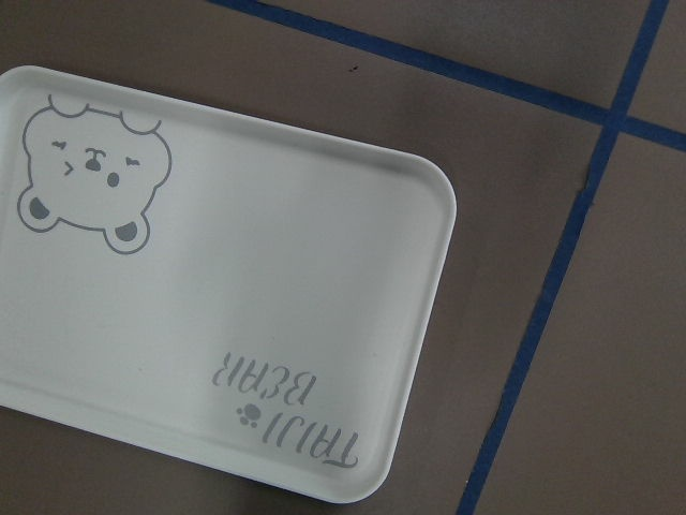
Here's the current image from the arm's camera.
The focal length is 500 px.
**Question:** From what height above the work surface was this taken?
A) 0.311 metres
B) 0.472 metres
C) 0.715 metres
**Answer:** A

